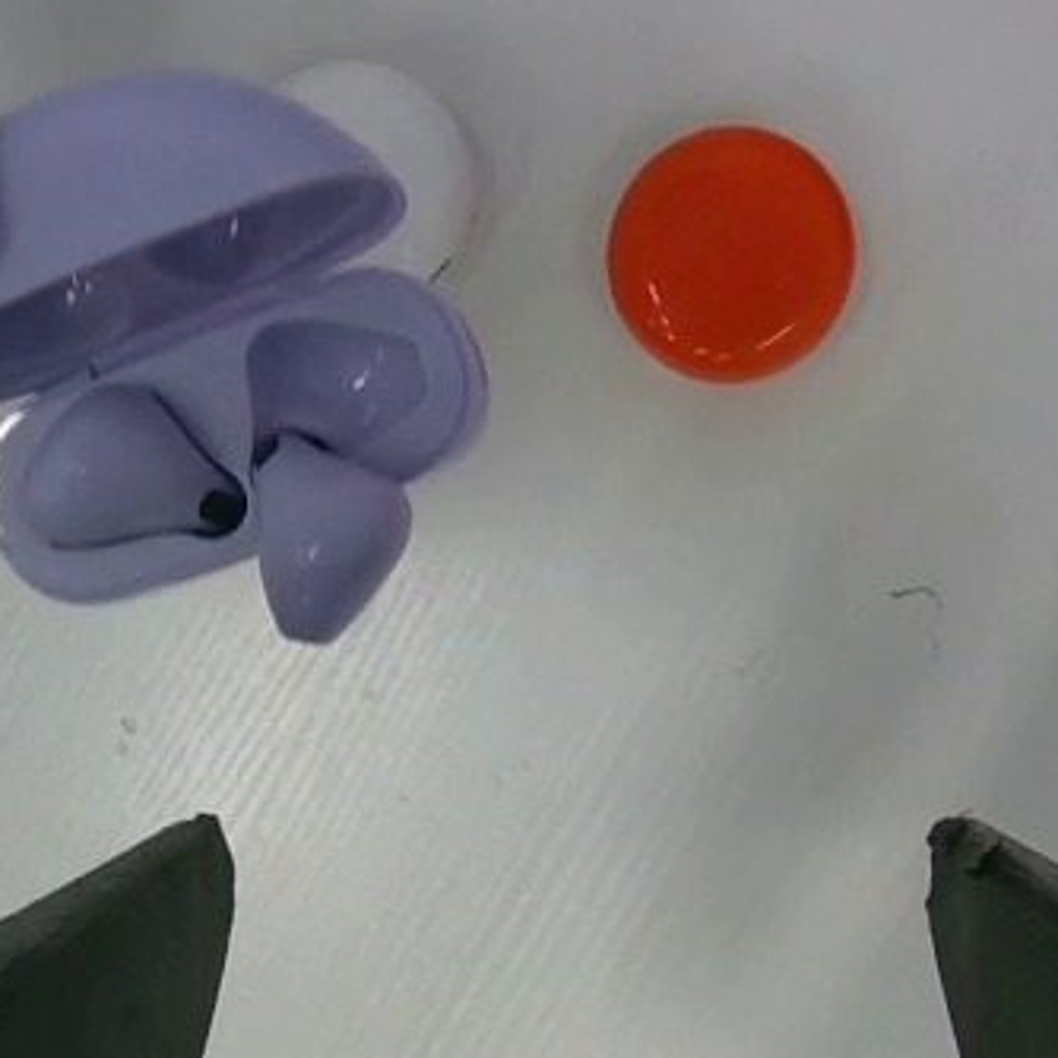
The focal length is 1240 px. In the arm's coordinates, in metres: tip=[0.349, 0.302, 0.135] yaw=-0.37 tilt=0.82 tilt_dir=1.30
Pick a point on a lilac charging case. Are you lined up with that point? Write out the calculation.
Lilac charging case: pixel (235, 397)
Spot straight below the gripper: (637, 742)
Error right in the picture ~ -0.027 m
Error up in the picture ~ 0.047 m
Picture right, in the arm's axes = (cos(yaw), sin(yaw)) = (cos(-0.37), sin(-0.37)) = (0.932, -0.362)
Picture up, in the arm's axes = (-sin(yaw), cos(yaw)) = (0.362, 0.932)
Move = error right * picture right + error up * picture up = -0.027 * (0.932, -0.362) + 0.047 * (0.362, 0.932) = (-0.008, 0.054) m
Goal = tip + move = (0.349, 0.302) + (-0.008, 0.054) = (0.341, 0.356) m
Distance to move = sqrt((-0.008)**2 + 0.054**2) = 0.055 m
Lined up (within 0.02 m)? 0.055 >= 0.02, so no
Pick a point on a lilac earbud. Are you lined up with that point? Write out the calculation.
Lilac earbud: pixel (334, 517)
Spot straight below the gripper: (637, 742)
Error right in the picture ~ -0.018 m
Error up in the picture ~ 0.036 m
Picture right, in the arm's axes = (cos(yaw), sin(yaw)) = (cos(-0.37), sin(-0.37)) = (0.932, -0.362)
Picture up, in the arm's axes = (-sin(yaw), cos(yaw)) = (0.362, 0.932)
Move = error right * picture right + error up * picture up = -0.018 * (0.932, -0.362) + 0.036 * (0.362, 0.932) = (-0.004, 0.040) m
Goal = tip + move = (0.349, 0.302) + (-0.004, 0.040) = (0.345, 0.342) m
Distance to move = sqrt((-0.004)**2 + 0.040**2) = 0.040 m
Lined up (within 0.02 m)? 0.040 >= 0.02, so no
